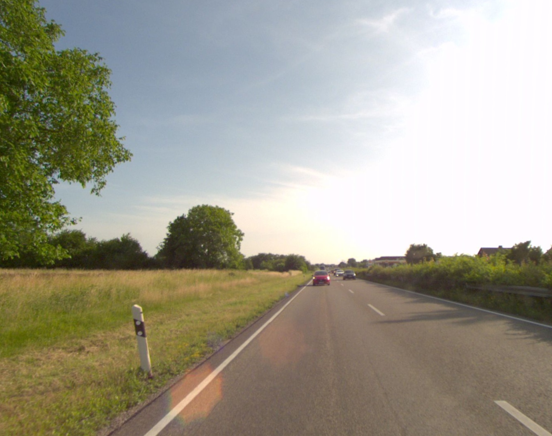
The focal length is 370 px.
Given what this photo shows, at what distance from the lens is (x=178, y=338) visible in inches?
371

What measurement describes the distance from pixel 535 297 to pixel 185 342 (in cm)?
1061

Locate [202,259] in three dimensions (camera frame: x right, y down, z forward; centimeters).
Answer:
(-1043, 628, 5614)

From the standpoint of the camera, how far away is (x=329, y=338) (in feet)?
27.9

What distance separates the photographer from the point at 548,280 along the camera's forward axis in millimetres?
10110

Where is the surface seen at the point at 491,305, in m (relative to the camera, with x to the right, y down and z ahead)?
(7.86, 3.14, 12.41)

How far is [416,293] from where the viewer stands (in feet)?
71.1

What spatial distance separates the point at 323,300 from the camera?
62.0 feet

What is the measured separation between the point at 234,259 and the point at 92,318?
4762 cm

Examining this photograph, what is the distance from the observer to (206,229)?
55.4m

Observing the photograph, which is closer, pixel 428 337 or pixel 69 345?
pixel 428 337

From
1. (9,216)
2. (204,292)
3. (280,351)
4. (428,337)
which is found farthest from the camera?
(204,292)

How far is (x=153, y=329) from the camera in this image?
11806mm

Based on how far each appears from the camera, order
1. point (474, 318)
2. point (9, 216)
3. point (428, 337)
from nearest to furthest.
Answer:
point (428, 337), point (474, 318), point (9, 216)

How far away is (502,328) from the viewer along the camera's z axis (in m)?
8.83

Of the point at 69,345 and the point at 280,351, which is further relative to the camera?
the point at 69,345

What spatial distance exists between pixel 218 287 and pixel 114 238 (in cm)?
3466

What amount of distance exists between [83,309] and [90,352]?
19.6 ft

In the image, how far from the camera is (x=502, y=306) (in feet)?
38.9

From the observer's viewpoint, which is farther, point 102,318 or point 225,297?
point 225,297

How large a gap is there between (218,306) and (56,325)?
27.6ft

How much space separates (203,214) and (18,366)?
5228 centimetres

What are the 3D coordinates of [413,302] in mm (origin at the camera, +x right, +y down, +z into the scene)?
(6501, 3919, 16521)
